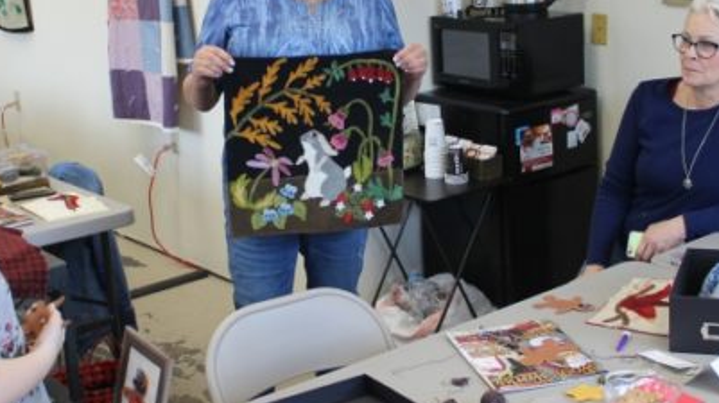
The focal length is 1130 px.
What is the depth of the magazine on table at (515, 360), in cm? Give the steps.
Endpoints: (449, 335), (599, 372)
Real size ≈ 29.8 cm
Size in the image = √((599 - 449)² + (372 - 335)²) = 154 px
Depth = focal length × real size / size in the image = 1130 × 29.8 / 154 = 218.7 cm
